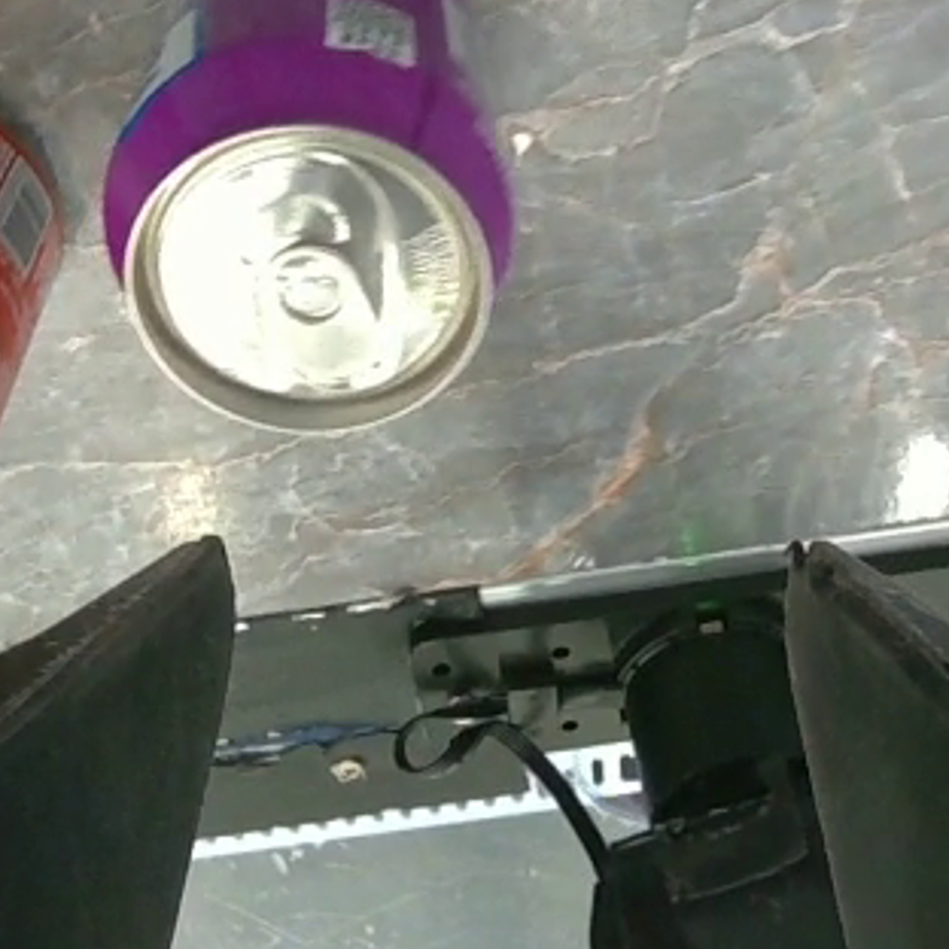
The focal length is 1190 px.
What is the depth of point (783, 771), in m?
0.348
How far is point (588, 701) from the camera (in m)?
0.409
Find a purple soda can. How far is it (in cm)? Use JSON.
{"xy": [308, 205], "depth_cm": 17.1}
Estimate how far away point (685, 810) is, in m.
0.354
